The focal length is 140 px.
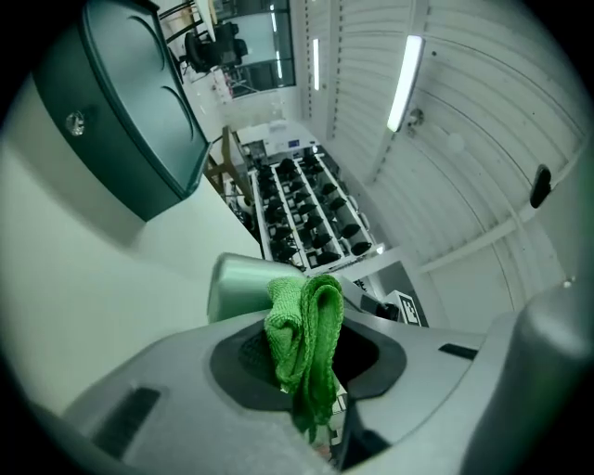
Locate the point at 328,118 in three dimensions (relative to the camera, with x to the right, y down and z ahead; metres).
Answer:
(0.660, -3.085, 2.959)

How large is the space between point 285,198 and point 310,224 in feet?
2.287

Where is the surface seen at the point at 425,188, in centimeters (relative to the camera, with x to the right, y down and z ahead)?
(176.8, -70.1, 157.9)

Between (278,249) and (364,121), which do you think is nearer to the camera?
(278,249)

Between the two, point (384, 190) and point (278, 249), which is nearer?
point (278, 249)

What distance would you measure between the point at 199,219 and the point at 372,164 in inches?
110.25

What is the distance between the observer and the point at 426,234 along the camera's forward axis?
180.5 centimetres

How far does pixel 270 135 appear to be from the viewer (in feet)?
14.179

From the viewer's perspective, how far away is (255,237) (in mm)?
2115

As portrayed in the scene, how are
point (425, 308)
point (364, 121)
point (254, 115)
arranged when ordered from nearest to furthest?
1. point (425, 308)
2. point (364, 121)
3. point (254, 115)

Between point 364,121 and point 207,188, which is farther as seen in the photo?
point 364,121

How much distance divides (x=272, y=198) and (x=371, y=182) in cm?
210.5

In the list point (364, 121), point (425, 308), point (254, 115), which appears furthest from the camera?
point (254, 115)

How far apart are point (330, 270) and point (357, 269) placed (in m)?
0.429

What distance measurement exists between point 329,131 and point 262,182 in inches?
107.86

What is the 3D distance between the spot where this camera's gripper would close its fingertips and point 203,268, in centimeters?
21.5

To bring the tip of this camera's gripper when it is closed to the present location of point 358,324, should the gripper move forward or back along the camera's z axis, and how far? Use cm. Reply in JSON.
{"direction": "back", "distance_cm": 3.6}

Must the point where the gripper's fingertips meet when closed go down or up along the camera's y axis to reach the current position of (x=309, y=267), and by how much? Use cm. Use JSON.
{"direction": "down", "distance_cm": 29.0}

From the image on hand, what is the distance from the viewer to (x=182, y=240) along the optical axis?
18.2cm

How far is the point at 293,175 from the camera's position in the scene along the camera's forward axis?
215.0 cm

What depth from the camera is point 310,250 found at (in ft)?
6.071

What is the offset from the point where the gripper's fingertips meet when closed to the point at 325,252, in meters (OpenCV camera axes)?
(0.252, 0.123, 1.470)

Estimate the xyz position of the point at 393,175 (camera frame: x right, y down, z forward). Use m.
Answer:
(1.594, -1.088, 2.112)

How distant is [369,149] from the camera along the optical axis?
2.393m

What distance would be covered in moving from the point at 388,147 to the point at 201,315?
2.905m

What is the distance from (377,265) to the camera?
6.847 ft

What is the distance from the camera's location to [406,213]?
2.121 meters
